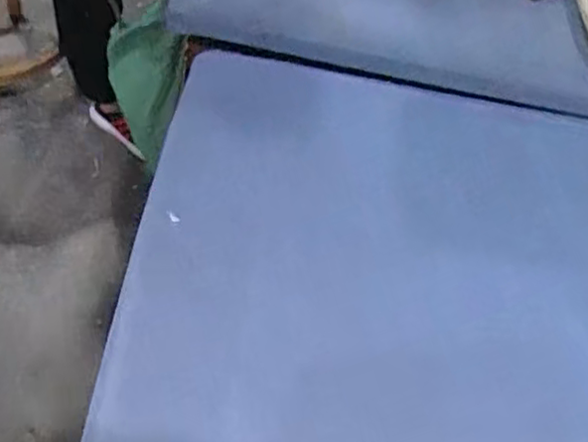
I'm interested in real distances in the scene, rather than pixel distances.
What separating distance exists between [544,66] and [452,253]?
0.338 metres

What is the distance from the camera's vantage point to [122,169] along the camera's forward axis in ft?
5.686

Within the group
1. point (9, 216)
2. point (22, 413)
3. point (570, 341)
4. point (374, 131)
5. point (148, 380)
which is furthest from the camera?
point (9, 216)

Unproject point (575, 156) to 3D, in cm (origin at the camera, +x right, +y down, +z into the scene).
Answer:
(36.4, -8.5, 90.2)

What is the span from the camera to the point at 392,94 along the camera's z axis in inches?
35.57

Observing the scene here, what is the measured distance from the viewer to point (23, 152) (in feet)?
5.463

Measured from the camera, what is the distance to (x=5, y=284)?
150.3 centimetres

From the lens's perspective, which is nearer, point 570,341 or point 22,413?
point 570,341

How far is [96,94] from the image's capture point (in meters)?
1.722

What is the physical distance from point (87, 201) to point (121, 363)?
1058mm

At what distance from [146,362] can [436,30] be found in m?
0.593

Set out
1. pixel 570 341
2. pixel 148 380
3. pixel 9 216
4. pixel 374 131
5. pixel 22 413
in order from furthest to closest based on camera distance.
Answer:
pixel 9 216 → pixel 22 413 → pixel 374 131 → pixel 570 341 → pixel 148 380

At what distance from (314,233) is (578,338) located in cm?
30.8

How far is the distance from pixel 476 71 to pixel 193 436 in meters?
0.603

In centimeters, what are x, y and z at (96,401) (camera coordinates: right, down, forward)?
(-18.7, 17.1, 64.9)

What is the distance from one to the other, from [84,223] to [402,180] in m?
1.021

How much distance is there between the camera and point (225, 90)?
82.6cm

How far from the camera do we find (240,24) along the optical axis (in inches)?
35.33

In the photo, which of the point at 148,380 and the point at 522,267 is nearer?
the point at 148,380

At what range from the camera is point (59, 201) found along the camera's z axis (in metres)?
1.629

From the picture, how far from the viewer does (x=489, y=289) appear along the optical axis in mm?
777

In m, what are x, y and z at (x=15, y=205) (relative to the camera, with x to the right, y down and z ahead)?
(-0.670, -0.038, 1.607)

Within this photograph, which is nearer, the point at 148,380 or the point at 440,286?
the point at 148,380
